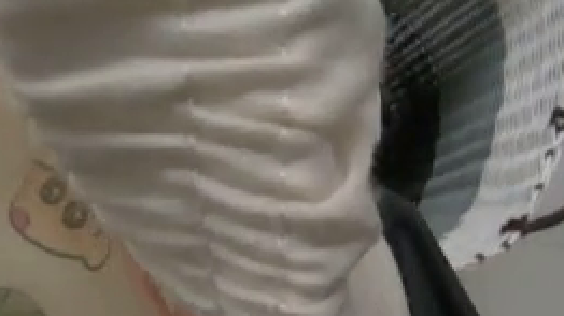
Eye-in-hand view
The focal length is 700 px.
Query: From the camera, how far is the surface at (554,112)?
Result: About 75.1 cm.
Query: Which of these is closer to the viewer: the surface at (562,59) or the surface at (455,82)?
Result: The surface at (562,59).
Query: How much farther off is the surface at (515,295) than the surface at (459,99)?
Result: About 21.3 cm.
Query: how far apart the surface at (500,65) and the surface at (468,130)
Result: About 9.3 cm.
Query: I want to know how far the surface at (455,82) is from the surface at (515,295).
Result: About 42.8 cm.
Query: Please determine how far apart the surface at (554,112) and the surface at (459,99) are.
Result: About 22.8 cm.
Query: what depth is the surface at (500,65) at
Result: About 89.6 cm.
